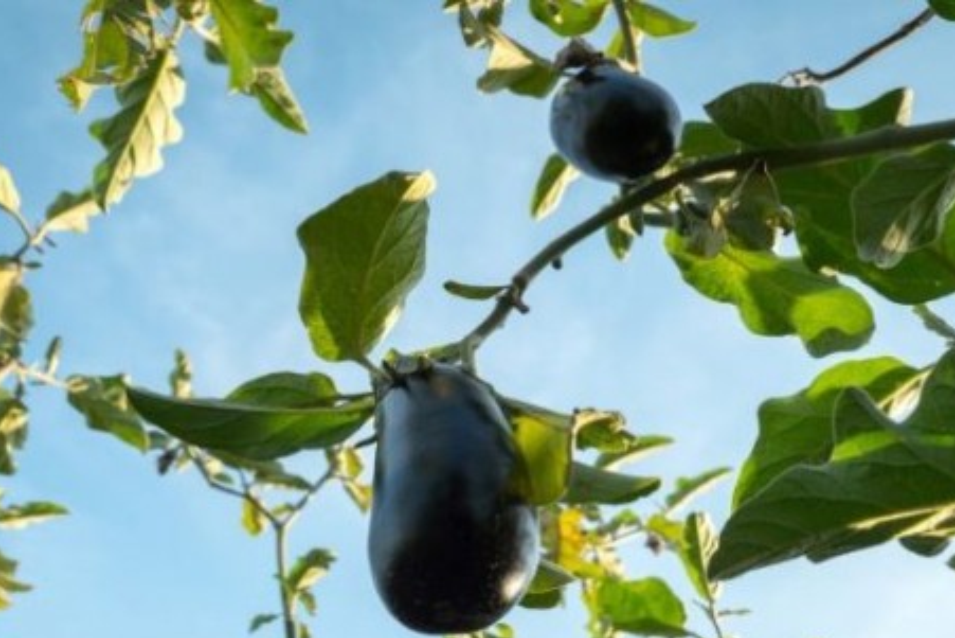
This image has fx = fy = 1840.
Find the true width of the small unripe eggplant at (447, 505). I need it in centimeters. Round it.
7 cm.
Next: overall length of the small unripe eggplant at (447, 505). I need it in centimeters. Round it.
12 cm.
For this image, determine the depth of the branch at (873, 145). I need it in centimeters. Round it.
92 cm.
